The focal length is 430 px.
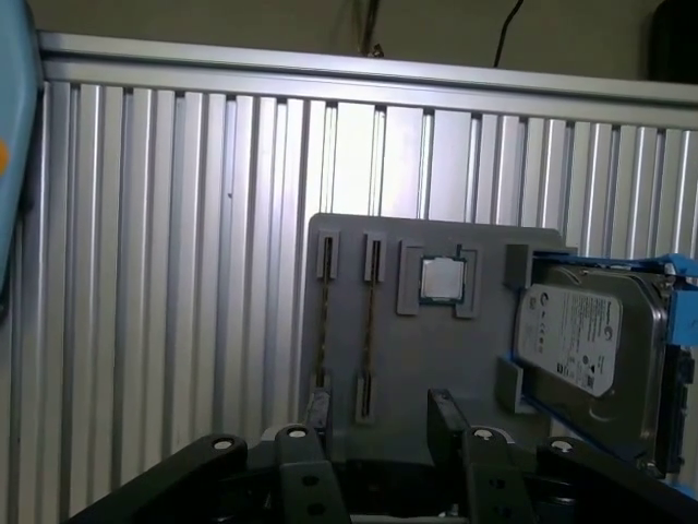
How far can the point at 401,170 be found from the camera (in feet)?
1.14

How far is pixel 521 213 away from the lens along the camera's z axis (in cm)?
35.4

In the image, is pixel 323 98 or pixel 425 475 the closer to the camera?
pixel 425 475

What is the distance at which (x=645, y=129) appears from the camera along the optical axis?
35.6 cm

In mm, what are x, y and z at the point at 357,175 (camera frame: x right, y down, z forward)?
(6, -73, 345)

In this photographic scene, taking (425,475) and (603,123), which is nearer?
(425,475)

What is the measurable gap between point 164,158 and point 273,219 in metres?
0.10

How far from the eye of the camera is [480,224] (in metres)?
0.35

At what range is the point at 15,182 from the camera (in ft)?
1.01

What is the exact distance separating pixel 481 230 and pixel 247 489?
0.29m

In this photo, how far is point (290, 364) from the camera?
350mm

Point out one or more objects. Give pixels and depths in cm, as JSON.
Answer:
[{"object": "processor", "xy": [444, 280], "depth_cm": 33.4}, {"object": "ram", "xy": [370, 329], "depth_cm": 34.0}, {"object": "hard drive", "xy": [572, 338], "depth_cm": 27.0}, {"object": "grey holder", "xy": [437, 349], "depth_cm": 34.7}, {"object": "desk", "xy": [163, 273], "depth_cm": 34.2}]

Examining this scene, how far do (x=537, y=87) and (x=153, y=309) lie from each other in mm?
357

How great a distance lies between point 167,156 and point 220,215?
0.203 feet

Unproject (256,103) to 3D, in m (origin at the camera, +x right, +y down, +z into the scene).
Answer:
(-0.074, -0.130, 0.340)

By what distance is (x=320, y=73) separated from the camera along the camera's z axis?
0.34 m

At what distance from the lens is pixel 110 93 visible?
1.090 feet
